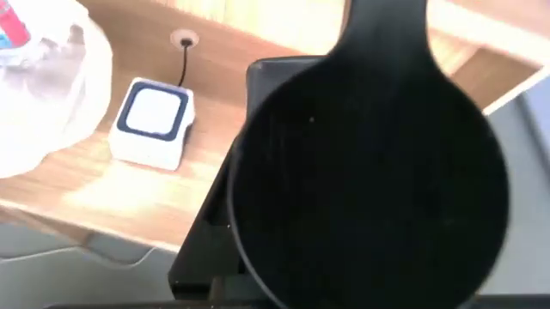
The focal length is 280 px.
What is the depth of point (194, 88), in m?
0.532
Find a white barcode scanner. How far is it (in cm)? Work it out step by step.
Position in the image: (154, 123)
Edge pixels: (118, 115), (185, 132)
Apparent span = √((185 - 118)² + (132 - 115)²) = 69 px
Actual span ≈ 9.6 cm
Distance = focal length · actual span / apparent span = 280 · 9.6 / 69 = 39.0 cm
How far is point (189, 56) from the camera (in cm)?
56.2
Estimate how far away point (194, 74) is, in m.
0.547
